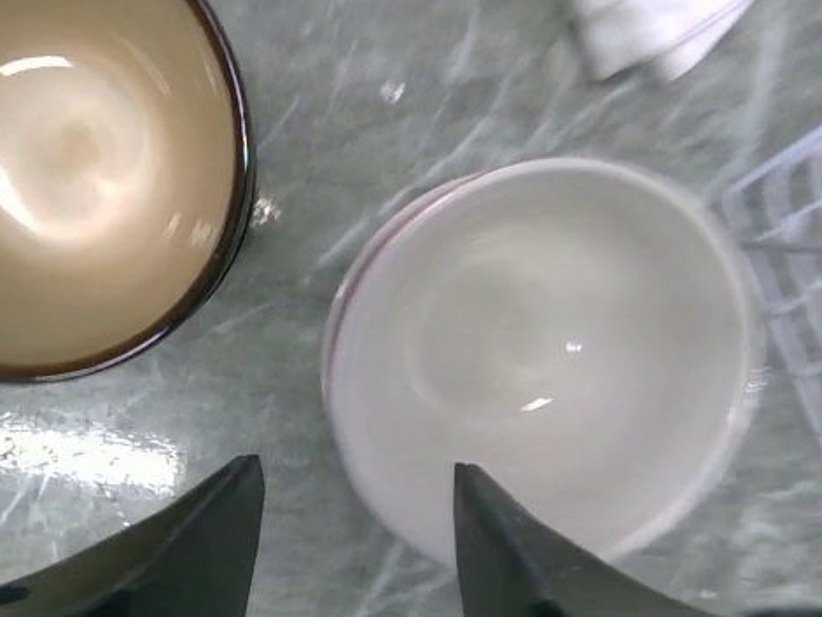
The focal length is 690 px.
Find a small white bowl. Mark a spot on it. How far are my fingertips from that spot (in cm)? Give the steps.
Where the fingertips would meet: at (356, 475), depth ≈ 14.9 cm
Small white bowl: at (548, 324), depth ≈ 23.0 cm
Ahead = object depth - fingertip depth = 23.0 - 14.9 = 8.1 cm
Right of the fingertips ≈ 6.1 cm
Down from the fingertips ≈ -4.1 cm
Straight-line distance = sqrt(ahead^2 + right^2 + down^2) = sqrt(8.1^2 + 6.1^2 + (-4.1)^2) = 10.9 cm
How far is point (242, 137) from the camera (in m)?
0.157
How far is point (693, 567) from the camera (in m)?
0.308
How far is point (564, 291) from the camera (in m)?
0.221
